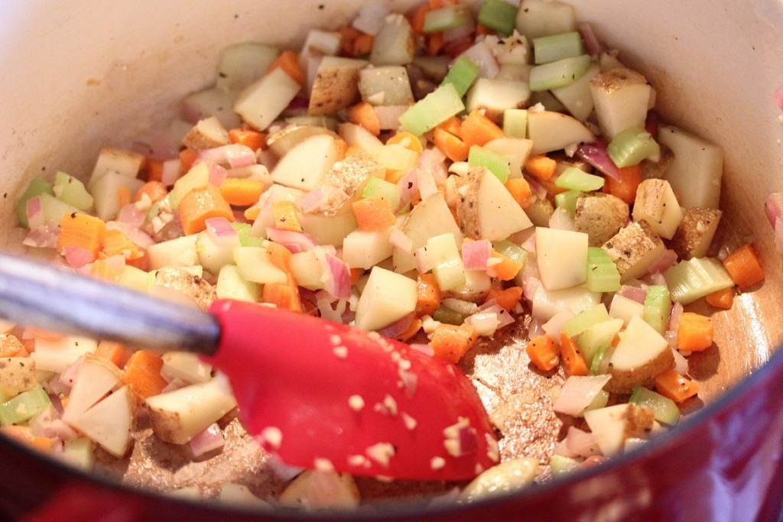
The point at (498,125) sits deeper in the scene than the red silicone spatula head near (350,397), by 8.7 cm.
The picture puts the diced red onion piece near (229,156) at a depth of 42.9 cm.
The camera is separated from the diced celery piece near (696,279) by 40.0 cm.
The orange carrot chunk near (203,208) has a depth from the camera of 41.3 cm.
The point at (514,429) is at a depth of 37.8 cm.
